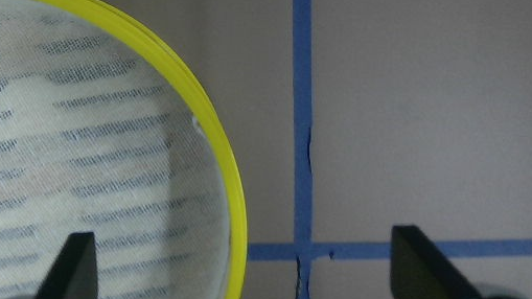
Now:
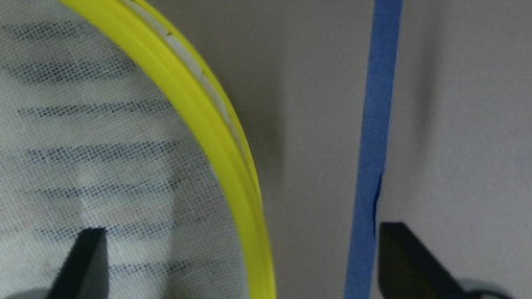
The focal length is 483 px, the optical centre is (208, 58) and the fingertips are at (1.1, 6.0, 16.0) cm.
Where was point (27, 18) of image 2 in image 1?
[55, 37]
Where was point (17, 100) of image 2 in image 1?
[52, 97]
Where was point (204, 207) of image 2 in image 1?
[191, 157]
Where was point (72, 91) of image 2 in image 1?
[91, 86]
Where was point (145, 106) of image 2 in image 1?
[143, 91]
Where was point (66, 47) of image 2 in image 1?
[84, 55]
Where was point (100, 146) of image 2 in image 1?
[114, 123]
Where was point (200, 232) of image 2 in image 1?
[189, 175]
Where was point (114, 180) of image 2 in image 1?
[126, 146]
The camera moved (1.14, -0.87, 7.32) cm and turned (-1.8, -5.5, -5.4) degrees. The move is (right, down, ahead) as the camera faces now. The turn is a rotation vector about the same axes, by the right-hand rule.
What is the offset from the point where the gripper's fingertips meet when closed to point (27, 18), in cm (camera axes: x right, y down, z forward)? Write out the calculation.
Match in image 1: (55, 37)
Lens distortion: small
Without the rotation = (55, 37) rotated by (1.8, 5.5, 5.4) degrees = (108, 11)
Parallax in x = 108 - 27 = 81 px
Pixels from centre = 108 - 208 = -100 px
Depth = (focal length · move right - pixels from centre · move ahead) / parallax = (483 · 1.14 - (-100) · 7.32) / 81 = (550.62 - (-732)) / 81 = 1282.62 / 81 = 15.8 cm
Right of the camera = (x - centre x) · depth / focal length = (27 - 208) · 15.8 / 483 = -5.9 cm
Down from the camera = (y - centre y) · depth / focal length = (18 - 58) · 15.8 / 483 = -1.3 cm
Offset = (right, down, depth) - fingertips = (-5.9, -1.3, 15.8) - (1.1, 6.0, 16.0) = (-7.0, -7.3, -0.2) cm
Would closing now pinch that exact spot? no
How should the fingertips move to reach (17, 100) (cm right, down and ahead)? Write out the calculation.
Match in image 1: (52, 97)
Lens distortion: small
Without the rotation = (52, 97) rotated by (1.8, 5.5, 5.4) degrees = (100, 69)
Parallax in x = 100 - 17 = 83 px
Pixels from centre = 100 - 208 = -108 px
Depth = (focal length · move right - pixels from centre · move ahead) / parallax = (483 · 1.14 - (-108) · 7.32) / 83 = (550.62 - (-790.56)) / 83 = 1341.18 / 83 = 16.2 cm
Right of the camera = (x - centre x) · depth / focal length = (17 - 208) · 16.2 / 483 = -6.4 cm
Down from the camera = (y - centre y) · depth / focal length = (100 - 58) · 16.2 / 483 = 1.4 cm
Offset = (right, down, depth) - fingertips = (-6.4, 1.4, 16.2) - (1.1, 6.0, 16.0) = (-7.5, -4.6, 0.2) cm
Would closing now pinch that exact spot? no
